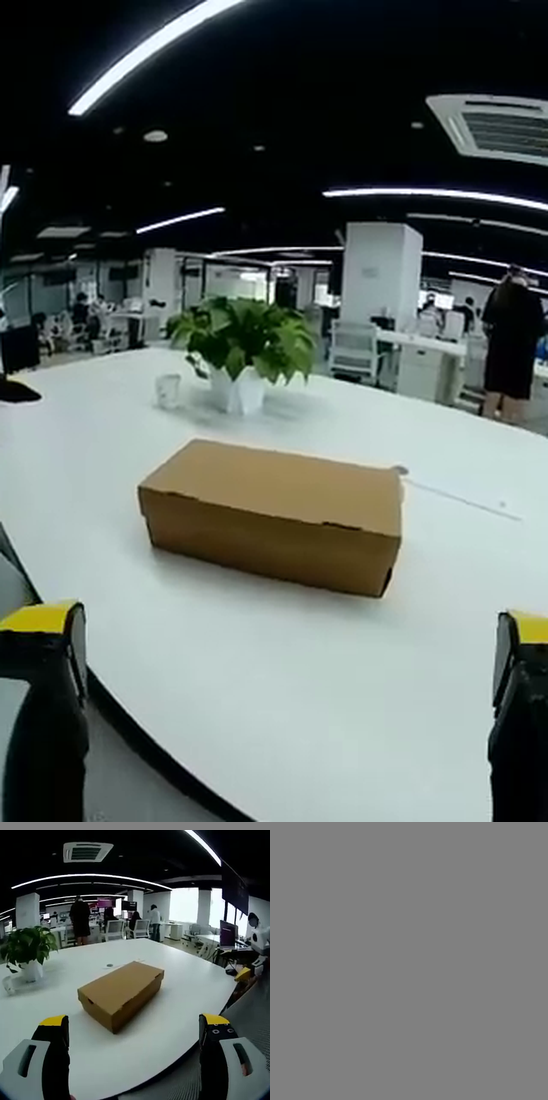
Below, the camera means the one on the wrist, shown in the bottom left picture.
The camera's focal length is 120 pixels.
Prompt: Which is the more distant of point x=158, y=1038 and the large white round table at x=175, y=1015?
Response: My answer is the large white round table at x=175, y=1015.

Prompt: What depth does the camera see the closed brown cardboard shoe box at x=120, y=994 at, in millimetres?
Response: It's 333 millimetres away.

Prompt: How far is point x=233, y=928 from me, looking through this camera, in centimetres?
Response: 83 centimetres from the camera.

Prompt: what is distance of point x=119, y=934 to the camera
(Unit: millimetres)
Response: Estimated at 2919 millimetres.

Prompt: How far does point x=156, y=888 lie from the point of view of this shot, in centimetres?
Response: Roughly 570 centimetres.

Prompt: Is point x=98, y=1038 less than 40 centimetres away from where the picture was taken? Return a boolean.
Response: True

